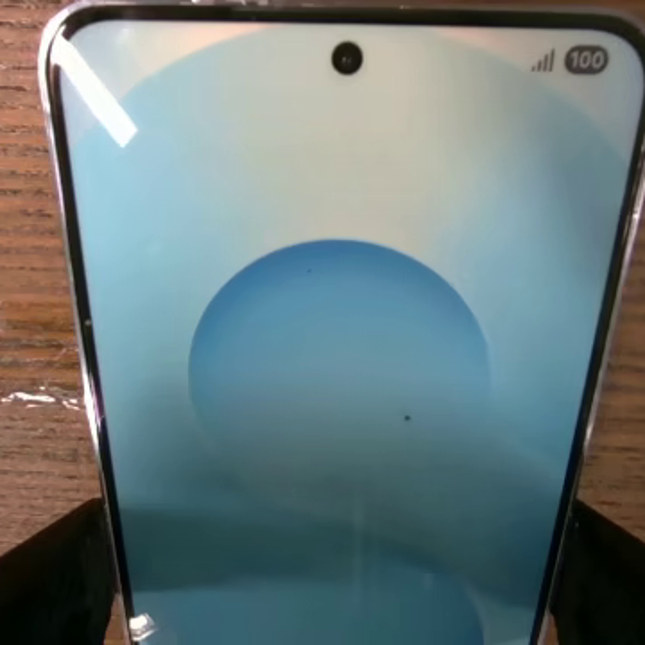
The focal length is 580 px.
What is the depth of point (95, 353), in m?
0.077
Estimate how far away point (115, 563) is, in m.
0.090
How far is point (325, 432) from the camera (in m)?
0.081
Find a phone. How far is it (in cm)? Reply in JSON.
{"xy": [353, 172], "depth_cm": 7.0}
